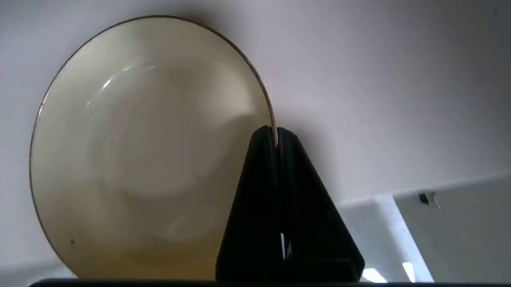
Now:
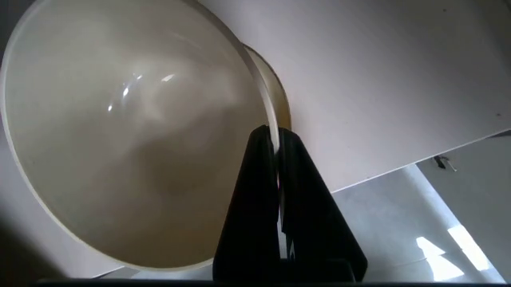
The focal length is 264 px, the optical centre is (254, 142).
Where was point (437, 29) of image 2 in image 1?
[475, 34]
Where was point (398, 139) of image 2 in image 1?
[410, 156]
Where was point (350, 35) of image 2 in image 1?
[373, 20]
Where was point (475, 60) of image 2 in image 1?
out of view
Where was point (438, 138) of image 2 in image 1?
[458, 163]
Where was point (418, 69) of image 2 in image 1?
[446, 76]
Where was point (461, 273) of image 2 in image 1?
out of view
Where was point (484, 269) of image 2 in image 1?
out of view
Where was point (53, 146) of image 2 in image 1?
out of view
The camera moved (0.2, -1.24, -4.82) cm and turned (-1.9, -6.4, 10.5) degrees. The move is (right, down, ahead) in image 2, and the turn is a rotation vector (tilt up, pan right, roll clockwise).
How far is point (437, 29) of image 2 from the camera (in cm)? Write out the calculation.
Match in image 1: (475, 34)
Lens distortion: small
Corrected for the turn = (475, 34) rotated by (1.9, 6.4, -10.5) degrees = (507, -35)
Parallax in x = 507 - 437 = 70 px
Pixels from centre = 507 - 254 = 253 px
Depth = (focal length * move right - pixels from centre * move ahead) / parallax = (264 * 0.2 - 253 * (-4.82)) / 70 = (52.8 - (-1219.46)) / 70 = 1272.26 / 70 = 18.2 cm
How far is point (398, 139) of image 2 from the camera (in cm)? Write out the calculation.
Match in image 1: (410, 156)
Lens distortion: small
Corrected for the turn = (410, 156) rotated by (1.9, 6.4, -10.5) degrees = (452, 114)
Parallax in x = 452 - 398 = 54 px
Pixels from centre = 452 - 254 = 198 px
Depth = (focal length * move right - pixels from centre * move ahead) / parallax = (264 * 0.2 - 198 * (-4.82)) / 54 = (52.8 - (-954.36)) / 54 = 1007.16 / 54 = 18.7 cm
